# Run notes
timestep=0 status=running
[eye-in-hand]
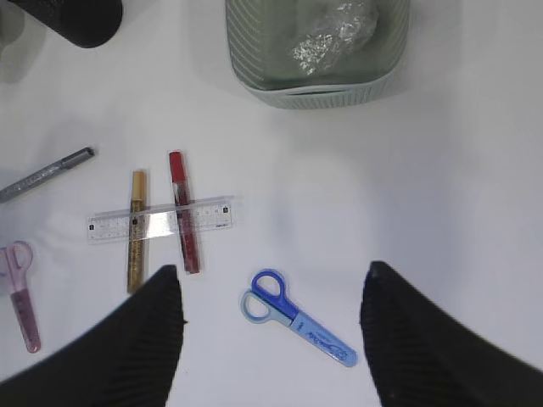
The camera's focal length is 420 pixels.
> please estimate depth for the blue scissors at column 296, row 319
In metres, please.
Approximately 0.403 m.
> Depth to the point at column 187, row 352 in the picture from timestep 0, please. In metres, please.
It's about 0.428 m away.
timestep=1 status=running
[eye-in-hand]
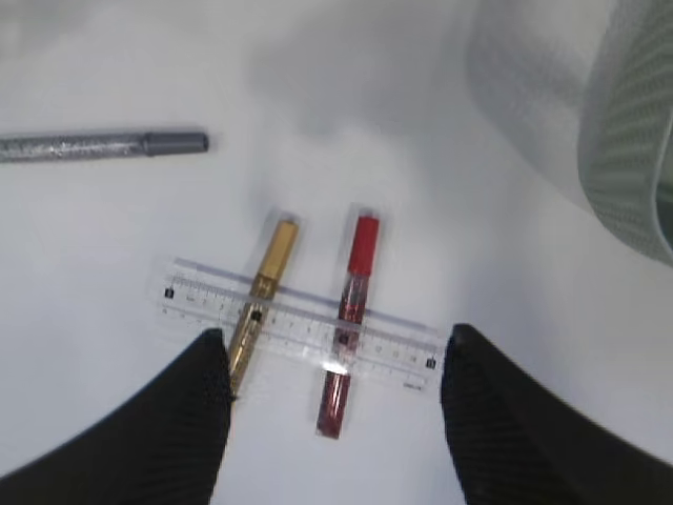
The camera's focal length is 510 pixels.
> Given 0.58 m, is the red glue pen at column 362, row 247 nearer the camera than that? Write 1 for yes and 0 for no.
1
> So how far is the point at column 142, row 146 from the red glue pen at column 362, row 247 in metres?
It's about 0.134 m.
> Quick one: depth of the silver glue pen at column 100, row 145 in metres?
I'd say 0.290 m.
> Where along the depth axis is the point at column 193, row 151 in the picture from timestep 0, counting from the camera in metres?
0.455 m, roughly.
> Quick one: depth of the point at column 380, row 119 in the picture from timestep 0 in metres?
0.418 m, roughly.
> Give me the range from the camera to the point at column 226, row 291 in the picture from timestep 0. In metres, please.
The camera is 0.428 m from the point at column 226, row 291 in the picture from timestep 0.
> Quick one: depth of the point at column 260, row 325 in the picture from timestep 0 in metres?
About 0.416 m.
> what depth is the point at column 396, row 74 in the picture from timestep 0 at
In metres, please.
About 0.420 m.
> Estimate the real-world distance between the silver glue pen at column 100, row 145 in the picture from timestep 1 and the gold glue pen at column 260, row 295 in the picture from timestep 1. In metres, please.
Roughly 0.122 m.
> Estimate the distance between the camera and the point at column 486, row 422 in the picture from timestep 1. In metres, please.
0.091 m or so.
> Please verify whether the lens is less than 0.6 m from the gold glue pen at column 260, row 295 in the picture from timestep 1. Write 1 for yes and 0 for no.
1
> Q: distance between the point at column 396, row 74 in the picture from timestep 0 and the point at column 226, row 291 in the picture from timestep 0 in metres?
Around 0.280 m.
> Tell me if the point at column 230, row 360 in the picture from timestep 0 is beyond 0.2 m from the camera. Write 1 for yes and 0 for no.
1
